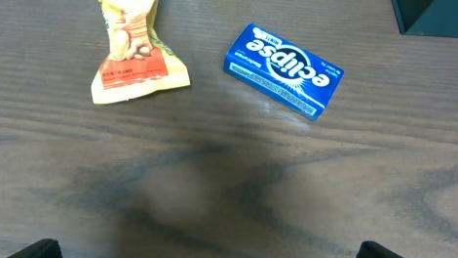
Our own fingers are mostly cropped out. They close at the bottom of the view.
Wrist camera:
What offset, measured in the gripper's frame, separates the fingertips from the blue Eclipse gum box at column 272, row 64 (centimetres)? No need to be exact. Right 5cm, up 3cm, forward 15cm.
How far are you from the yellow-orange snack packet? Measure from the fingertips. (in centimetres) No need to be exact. Approx. 15cm.
